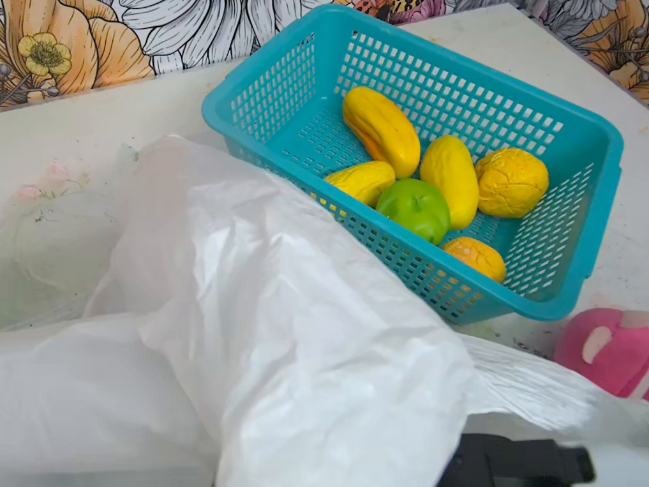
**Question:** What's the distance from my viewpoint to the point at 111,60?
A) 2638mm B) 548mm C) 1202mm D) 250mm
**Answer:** B

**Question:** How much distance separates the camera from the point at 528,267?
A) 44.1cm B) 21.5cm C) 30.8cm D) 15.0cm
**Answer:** A

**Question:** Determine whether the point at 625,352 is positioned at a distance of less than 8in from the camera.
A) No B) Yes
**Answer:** A

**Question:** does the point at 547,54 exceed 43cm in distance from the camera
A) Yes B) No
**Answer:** A

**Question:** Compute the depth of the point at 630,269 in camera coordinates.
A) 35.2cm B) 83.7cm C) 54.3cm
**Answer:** C

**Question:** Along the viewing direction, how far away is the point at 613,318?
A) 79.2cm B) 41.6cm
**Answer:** B

